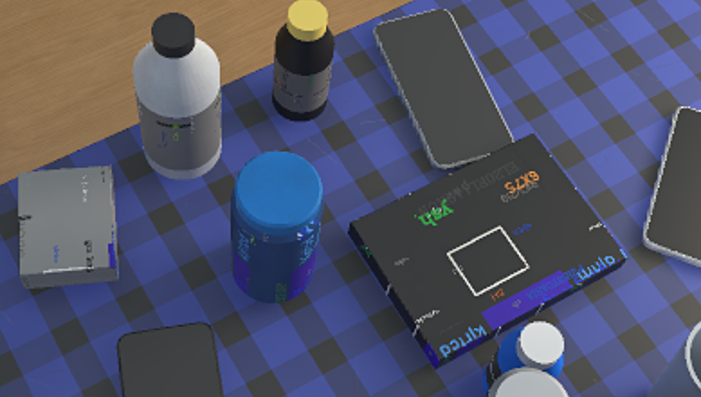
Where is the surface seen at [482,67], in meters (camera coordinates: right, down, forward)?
(0.115, -0.114, 0.944)

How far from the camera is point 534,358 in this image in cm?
72.3

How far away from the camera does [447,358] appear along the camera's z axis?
2.615ft

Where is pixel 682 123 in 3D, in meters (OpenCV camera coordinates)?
(0.282, -0.064, 0.926)

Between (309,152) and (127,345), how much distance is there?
22.1 centimetres

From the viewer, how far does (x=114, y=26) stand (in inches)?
77.35

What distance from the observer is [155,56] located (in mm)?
753

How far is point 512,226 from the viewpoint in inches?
33.41

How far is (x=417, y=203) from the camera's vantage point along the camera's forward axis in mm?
850

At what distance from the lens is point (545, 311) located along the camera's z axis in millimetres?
840

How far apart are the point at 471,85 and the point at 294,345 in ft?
0.915

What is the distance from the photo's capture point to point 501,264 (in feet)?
2.730
